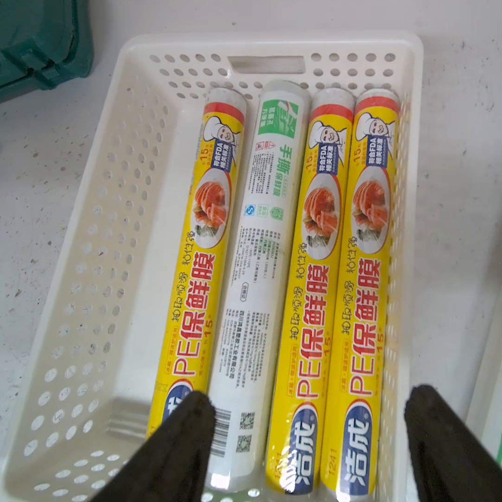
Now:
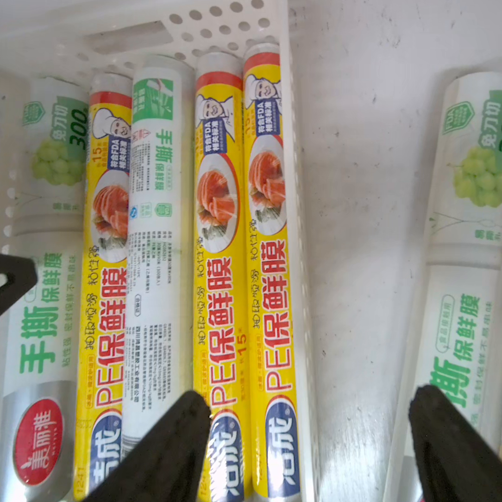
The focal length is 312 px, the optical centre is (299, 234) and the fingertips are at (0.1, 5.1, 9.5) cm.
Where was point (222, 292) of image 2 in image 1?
[318, 296]
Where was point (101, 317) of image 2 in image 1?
[188, 294]
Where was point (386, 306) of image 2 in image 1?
[457, 339]
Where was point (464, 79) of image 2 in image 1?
out of view
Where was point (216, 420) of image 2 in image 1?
[299, 410]
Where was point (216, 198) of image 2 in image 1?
[323, 212]
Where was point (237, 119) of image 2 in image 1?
[347, 148]
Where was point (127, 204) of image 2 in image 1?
[225, 200]
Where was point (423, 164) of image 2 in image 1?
out of view
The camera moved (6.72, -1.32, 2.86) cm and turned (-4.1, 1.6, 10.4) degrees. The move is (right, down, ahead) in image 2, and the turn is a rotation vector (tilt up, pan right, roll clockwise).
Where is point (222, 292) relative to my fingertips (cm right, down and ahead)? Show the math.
Match in image 1: (318, 296)
Lens distortion: small
Without the rotation = (318, 296) rotated by (4.1, -1.6, -10.4) degrees = (318, 270)
Disparity in x = 318 − 222 = 96 px
Pixels from centre = 318 − 299 = 19 px
Depth = (focal length × move right − pixels from centre × move ahead) ÷ disparity = (312 × 6.72 − 19 × 2.86) ÷ 96 = (2096.64 − 54.34) ÷ 96 = 2042.3 ÷ 96 = 21.3 cm
Right of the camera ≈ -5.3 cm
Down from the camera ≈ 3.8 cm
Offset = (right, down, depth) − fingertips = (-5.3, 3.8, 21.3) − (0.1, 5.1, 9.5) = (-5.4, -1.3, 11.8) cm
Between the fingers? no
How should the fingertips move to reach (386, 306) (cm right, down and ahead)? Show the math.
Match in image 1: (457, 339)
Lens distortion: small
Without the rotation = (457, 339) rotated by (4.1, -1.6, -10.4) degrees = (457, 285)
Disparity in x = 457 − 386 = 71 px
Pixels from centre = 457 − 299 = 158 px
Depth = (focal length × move right − pixels from centre × move ahead) ÷ disparity = (312 × 6.72 − 158 × 2.86) ÷ 71 = (2096.64 − 451.88) ÷ 71 = 1644.76 ÷ 71 = 23.2 cm
Right of the camera ≈ 6.5 cm
Down from the camera ≈ 5.0 cm
Offset = (right, down, depth) − fingertips = (6.5, 5.0, 23.2) − (0.1, 5.1, 9.5) = (6.4, -0.1, 13.7) cm
Between the fingers? no
